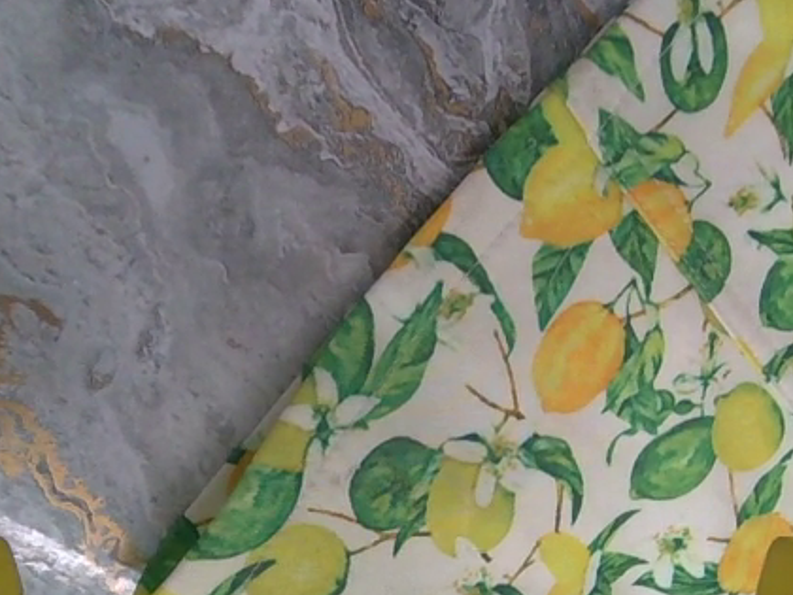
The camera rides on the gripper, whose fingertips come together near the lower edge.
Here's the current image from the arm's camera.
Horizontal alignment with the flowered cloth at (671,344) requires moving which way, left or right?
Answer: The answer is right.
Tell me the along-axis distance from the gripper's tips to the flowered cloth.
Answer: 7.2 cm more.
